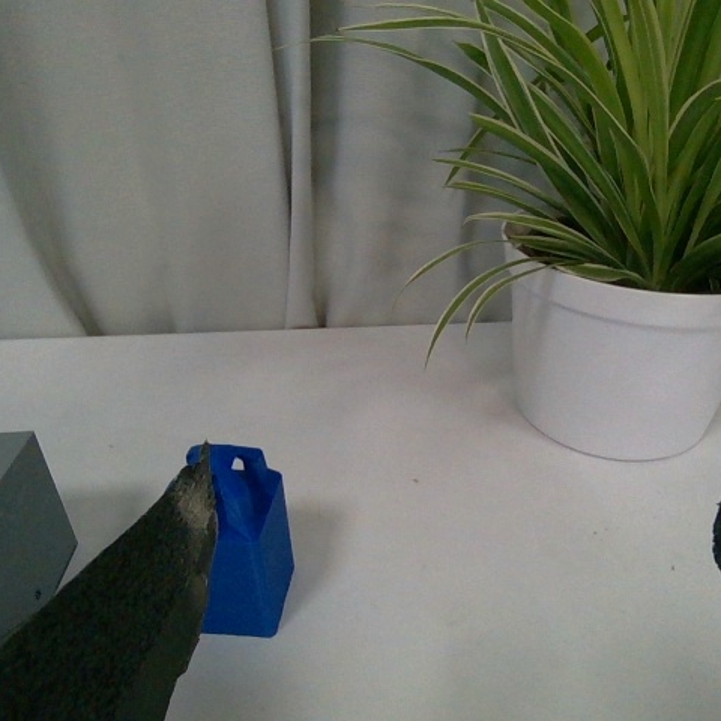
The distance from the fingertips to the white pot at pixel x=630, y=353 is 28 cm.
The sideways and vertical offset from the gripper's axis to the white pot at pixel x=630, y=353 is 12 cm to the right and 10 cm down.
